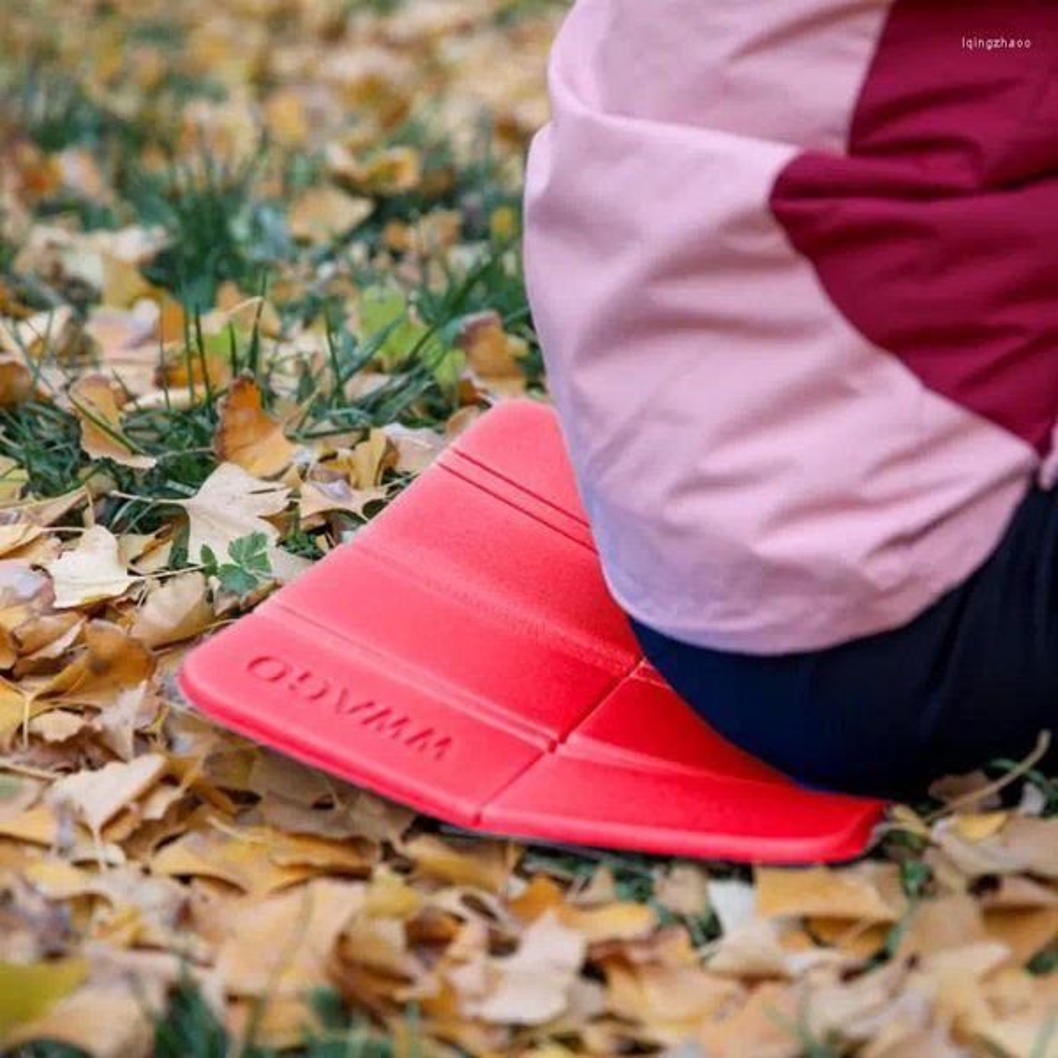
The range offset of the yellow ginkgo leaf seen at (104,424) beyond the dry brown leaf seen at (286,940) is thirty-seven centimetres.
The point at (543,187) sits one hundred thirty-three centimetres from the camera.
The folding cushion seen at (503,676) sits one hundred forty-three centimetres from the camera.
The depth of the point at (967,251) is one hundred twenty-six centimetres.
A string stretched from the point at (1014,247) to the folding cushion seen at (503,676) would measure thirty-four centimetres.
